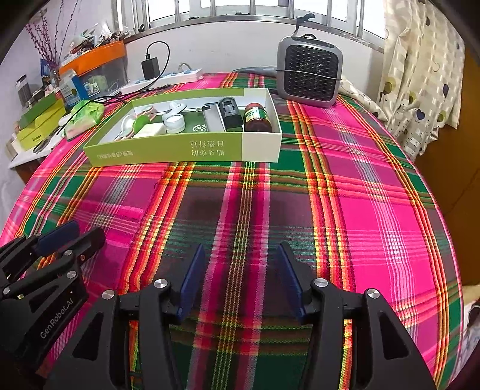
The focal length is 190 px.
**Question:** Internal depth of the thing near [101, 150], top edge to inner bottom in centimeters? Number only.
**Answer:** 3.2

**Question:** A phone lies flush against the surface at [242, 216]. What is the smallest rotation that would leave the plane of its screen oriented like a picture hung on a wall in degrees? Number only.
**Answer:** 90

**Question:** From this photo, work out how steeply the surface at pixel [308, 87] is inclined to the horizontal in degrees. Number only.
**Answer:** 82

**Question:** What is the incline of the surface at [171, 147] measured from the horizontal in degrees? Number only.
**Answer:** 88

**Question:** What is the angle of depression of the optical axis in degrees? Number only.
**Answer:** 50

